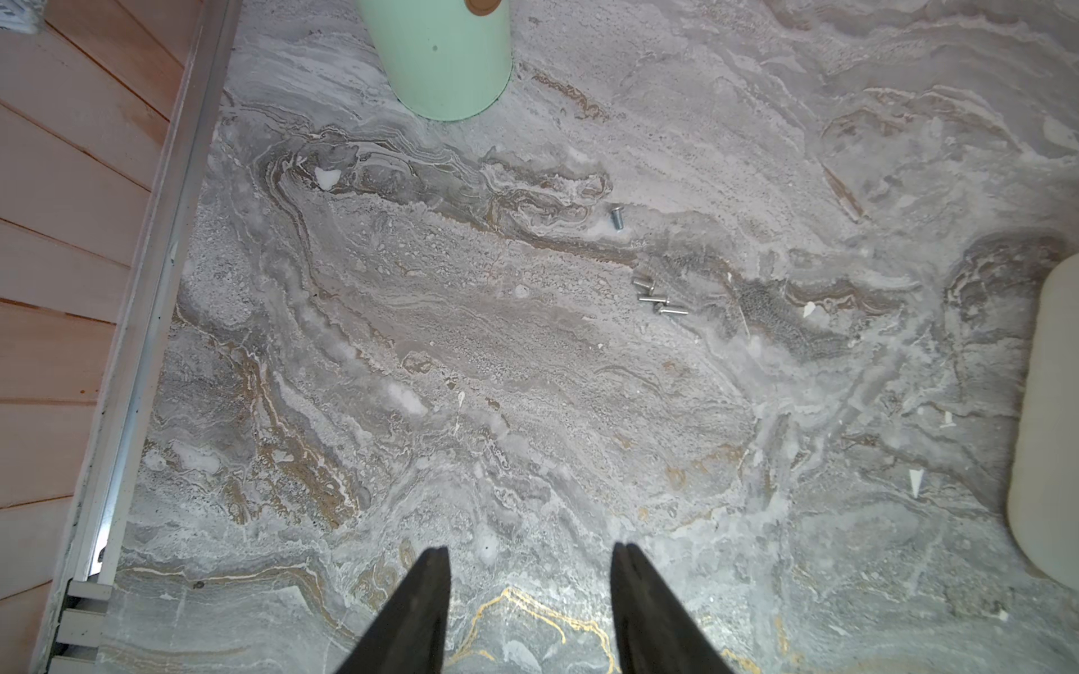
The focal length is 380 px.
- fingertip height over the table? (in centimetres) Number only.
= 17.5
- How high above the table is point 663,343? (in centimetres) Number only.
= 0.0
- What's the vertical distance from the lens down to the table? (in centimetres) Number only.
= 27.7
